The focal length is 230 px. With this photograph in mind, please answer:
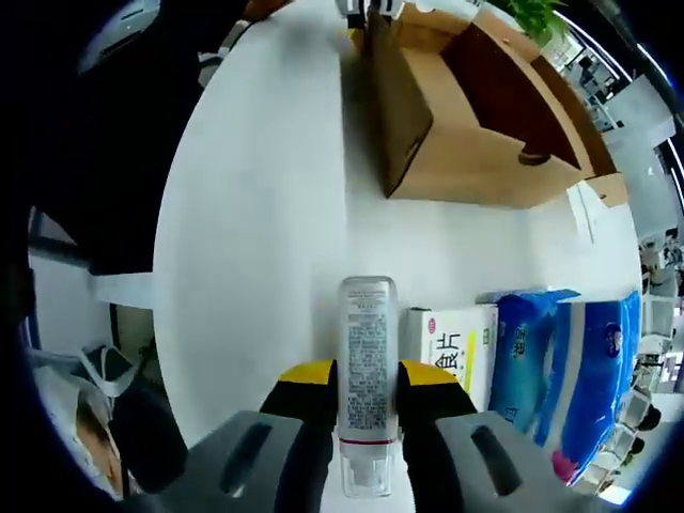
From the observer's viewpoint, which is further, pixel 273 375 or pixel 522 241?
pixel 522 241

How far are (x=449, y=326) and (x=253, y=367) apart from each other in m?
0.141

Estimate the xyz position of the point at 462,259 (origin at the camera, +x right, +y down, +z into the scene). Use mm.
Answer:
(86, -1, 173)

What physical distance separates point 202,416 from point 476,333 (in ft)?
0.757

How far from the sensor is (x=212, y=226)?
0.152 m

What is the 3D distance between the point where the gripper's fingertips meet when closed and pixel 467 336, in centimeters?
6.3

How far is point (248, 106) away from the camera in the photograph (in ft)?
0.577

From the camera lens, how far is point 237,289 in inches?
5.80

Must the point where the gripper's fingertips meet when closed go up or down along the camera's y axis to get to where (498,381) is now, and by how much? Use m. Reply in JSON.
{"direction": "down", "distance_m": 0.036}

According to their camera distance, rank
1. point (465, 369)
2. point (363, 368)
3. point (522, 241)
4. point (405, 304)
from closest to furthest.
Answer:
point (363, 368), point (465, 369), point (405, 304), point (522, 241)

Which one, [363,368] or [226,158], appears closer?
[363,368]

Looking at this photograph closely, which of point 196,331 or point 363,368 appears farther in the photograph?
point 196,331

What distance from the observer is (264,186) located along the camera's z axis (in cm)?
16.3

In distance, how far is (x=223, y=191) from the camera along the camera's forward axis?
0.158m

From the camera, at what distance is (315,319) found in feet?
0.497

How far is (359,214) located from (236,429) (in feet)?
0.506

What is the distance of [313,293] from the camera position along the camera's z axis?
0.507 feet

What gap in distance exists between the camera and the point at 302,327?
0.149m

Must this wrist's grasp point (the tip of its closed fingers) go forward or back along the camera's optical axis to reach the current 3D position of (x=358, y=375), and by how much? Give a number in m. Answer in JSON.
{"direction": "back", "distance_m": 0.033}

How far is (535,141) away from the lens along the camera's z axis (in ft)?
0.481

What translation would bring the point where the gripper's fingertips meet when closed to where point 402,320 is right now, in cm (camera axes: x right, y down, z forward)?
(2.0, -1.2, 3.1)

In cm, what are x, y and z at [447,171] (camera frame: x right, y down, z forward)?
(5.6, -5.6, 12.7)

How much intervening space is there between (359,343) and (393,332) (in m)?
0.017

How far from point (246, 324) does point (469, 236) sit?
0.631ft

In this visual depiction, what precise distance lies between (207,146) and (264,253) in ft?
0.435

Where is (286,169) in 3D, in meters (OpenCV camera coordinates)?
(-0.059, -0.075, 0.168)

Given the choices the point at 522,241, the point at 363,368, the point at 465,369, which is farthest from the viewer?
the point at 522,241
